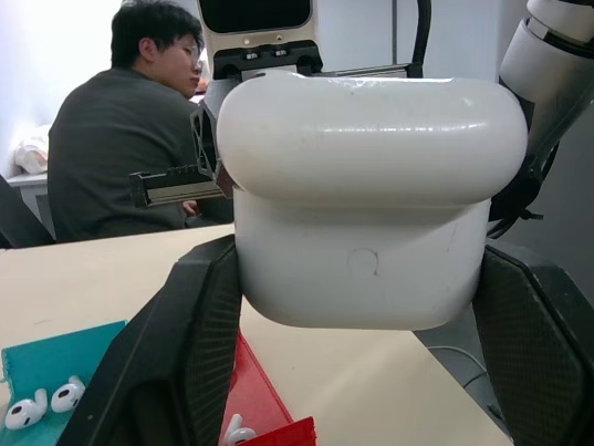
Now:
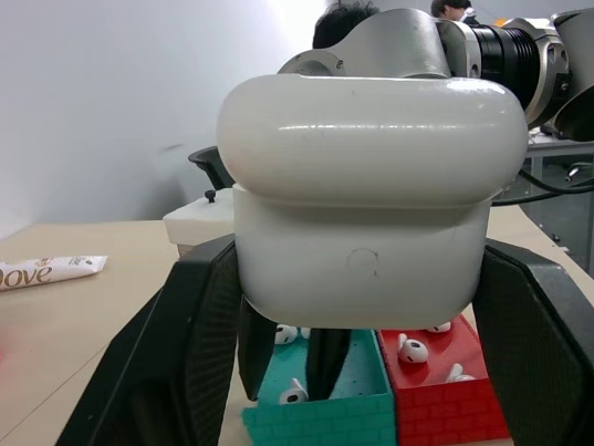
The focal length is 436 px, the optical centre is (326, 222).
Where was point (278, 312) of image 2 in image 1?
on the gripper
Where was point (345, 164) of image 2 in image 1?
moved
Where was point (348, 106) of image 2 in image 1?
moved
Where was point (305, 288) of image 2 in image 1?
moved
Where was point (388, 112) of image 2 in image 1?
moved
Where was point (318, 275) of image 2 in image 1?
moved
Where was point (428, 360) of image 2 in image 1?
hidden
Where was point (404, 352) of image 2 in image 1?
hidden
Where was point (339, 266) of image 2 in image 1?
moved
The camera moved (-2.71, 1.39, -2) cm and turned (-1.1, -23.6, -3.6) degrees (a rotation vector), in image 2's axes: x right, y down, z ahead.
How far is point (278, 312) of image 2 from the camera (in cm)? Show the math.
Same point in image 1: it moves with the camera, so can't triangulate
Depth: about 8.8 cm
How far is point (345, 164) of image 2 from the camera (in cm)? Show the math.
Same point in image 1: it moved, so can't triangulate
Depth: about 7.3 cm
